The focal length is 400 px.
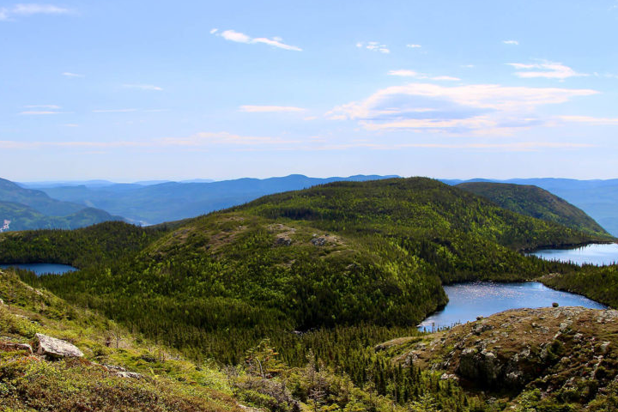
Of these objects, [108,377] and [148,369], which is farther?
[148,369]

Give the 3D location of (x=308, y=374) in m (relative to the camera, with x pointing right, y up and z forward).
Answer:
(-0.09, -18.67, 43.25)

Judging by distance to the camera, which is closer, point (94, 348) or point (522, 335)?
point (94, 348)

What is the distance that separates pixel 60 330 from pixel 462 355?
204 feet

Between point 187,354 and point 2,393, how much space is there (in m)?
63.4

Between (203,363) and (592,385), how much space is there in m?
55.0

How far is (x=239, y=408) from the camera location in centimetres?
2640

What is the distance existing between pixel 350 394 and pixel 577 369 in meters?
40.9

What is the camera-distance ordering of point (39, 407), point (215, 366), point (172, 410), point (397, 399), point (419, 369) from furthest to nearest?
point (419, 369), point (397, 399), point (215, 366), point (172, 410), point (39, 407)

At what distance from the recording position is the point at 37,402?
18752mm

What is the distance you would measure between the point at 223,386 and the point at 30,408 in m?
15.5

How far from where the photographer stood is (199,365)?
44903 mm

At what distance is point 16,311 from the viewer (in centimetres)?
4065

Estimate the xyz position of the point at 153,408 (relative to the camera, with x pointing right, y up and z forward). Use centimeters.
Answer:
(-861, -1125, 2147)

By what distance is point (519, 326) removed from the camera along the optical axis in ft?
249

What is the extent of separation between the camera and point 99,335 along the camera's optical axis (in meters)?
45.6

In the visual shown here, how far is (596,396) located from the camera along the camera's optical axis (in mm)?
52930

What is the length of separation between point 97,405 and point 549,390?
62.5 meters

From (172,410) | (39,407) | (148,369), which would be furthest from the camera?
(148,369)

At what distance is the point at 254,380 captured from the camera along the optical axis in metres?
35.2

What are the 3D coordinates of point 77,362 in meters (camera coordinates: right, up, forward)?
(-15.13, -10.30, 25.55)

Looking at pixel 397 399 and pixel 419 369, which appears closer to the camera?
pixel 397 399

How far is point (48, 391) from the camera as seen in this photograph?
64.9 feet
